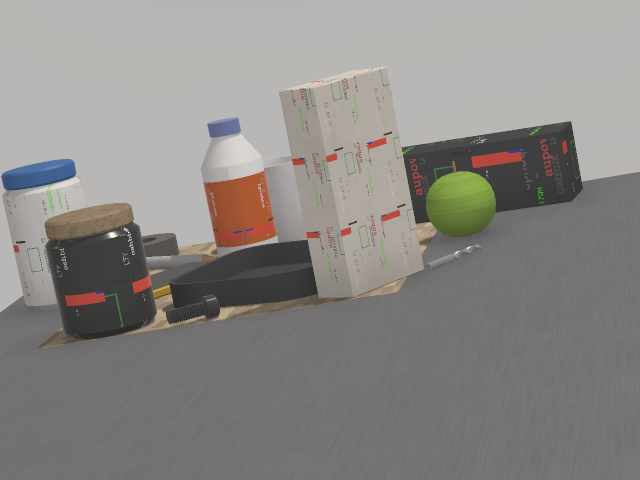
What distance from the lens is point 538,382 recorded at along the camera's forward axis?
4.421 ft

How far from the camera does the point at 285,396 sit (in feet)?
4.736

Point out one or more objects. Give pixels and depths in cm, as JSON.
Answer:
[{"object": "bolt", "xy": [195, 310], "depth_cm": 176.5}, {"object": "tray", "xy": [250, 266], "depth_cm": 196.1}]

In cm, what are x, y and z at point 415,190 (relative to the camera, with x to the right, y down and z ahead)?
(9.0, -4.7, 205.2)

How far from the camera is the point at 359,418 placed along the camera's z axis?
134.4cm

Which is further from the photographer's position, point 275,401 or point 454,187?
point 454,187

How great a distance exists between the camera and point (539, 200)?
6.632ft

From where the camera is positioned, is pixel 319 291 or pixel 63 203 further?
pixel 63 203

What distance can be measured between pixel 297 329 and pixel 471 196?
306 millimetres

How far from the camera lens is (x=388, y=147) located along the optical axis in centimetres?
177.9

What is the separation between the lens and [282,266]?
1.944 meters

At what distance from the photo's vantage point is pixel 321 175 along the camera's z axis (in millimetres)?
1735

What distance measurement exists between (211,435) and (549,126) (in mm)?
769

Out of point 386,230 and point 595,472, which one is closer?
point 595,472

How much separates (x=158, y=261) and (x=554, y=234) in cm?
41.8

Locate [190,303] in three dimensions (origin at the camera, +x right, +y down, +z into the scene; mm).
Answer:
(-109, 53, 1831)

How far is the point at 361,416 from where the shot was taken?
1.348 metres

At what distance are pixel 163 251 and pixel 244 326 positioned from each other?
0.431 meters
